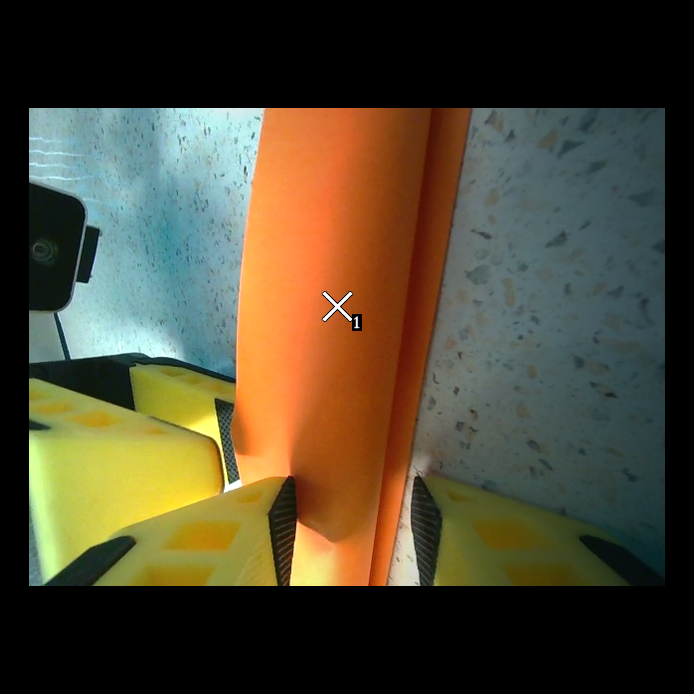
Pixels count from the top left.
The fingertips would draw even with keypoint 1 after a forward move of 8 millimetres.
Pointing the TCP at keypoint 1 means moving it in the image up.
